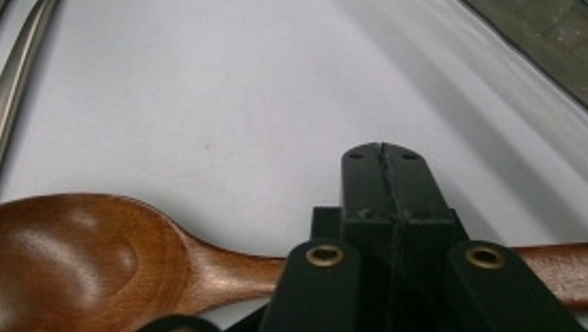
The surface at (544, 322) is it farther from camera than the surface at (26, 137)? Reply YES or NO.
NO
Find a wooden spoon. Give the pixel, then the depth in inches.
(30, 279), 4.4 inches
